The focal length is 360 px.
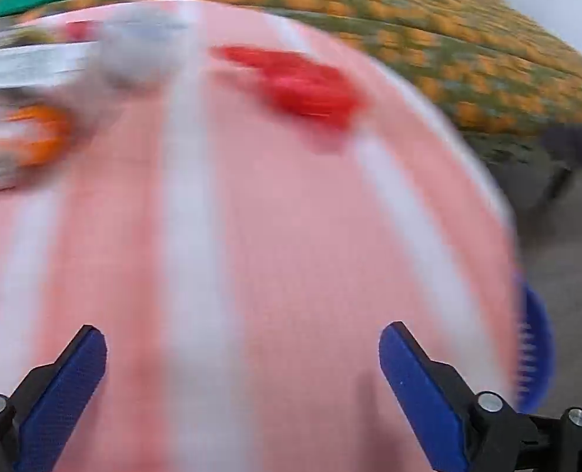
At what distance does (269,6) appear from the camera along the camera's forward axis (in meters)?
0.456

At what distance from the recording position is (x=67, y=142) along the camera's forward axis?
0.585ft

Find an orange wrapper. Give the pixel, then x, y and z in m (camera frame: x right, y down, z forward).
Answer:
(9, 141), at (-0.142, -0.049, 0.138)

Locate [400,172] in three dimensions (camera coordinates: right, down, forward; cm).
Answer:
(6.7, -3.8, 21.1)

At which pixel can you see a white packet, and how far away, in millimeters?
(20, 67), 153 millimeters

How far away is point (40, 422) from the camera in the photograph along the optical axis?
0.060m

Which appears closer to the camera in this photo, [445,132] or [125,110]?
[125,110]

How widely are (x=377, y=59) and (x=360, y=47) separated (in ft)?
0.102

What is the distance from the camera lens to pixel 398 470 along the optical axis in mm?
105

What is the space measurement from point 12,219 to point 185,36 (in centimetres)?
26.1

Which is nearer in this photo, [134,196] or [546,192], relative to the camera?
[134,196]

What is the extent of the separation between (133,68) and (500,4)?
150.1cm

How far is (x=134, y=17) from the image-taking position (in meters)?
0.222

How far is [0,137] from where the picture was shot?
5.35 inches

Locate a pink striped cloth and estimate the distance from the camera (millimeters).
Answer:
(187, 253), 149 millimeters

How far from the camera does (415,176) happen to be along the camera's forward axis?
0.211 m

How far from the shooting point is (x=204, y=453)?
9.9 centimetres

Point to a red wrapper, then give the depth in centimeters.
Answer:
(302,87), 20.6 centimeters

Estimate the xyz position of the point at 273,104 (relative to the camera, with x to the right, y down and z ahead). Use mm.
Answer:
(-10, -86, 226)

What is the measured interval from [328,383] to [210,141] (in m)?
0.147

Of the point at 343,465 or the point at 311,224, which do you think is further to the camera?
the point at 311,224
